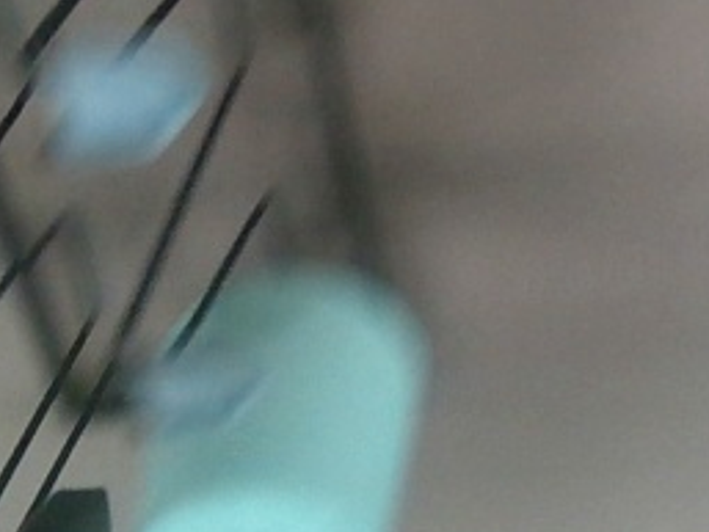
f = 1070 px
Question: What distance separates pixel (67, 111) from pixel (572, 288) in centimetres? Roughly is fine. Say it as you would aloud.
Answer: twenty-two centimetres

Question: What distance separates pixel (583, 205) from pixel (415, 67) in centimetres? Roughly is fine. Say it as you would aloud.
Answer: eight centimetres

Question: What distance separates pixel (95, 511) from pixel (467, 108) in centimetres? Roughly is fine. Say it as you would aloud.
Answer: twenty-three centimetres

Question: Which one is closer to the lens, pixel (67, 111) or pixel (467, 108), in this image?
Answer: pixel (67, 111)

